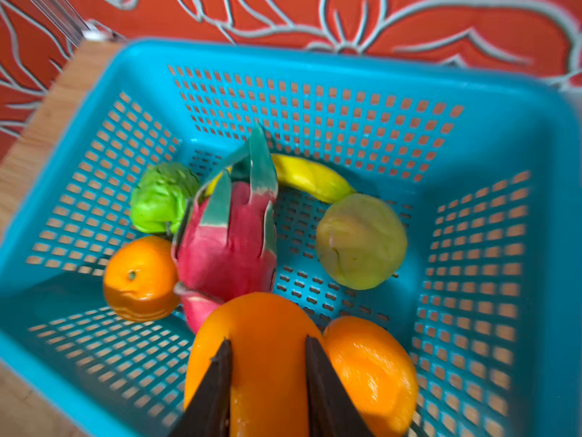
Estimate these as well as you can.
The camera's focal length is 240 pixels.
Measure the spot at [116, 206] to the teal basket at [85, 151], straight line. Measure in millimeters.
Estimated: 56mm.
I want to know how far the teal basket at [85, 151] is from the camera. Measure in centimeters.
I'd say 20.5cm.
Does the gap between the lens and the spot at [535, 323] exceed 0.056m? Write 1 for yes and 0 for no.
1
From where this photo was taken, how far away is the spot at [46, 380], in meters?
It's about 0.141m away.
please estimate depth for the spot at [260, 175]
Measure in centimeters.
The depth is 21.0cm.
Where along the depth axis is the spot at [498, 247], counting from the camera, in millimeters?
About 160mm.
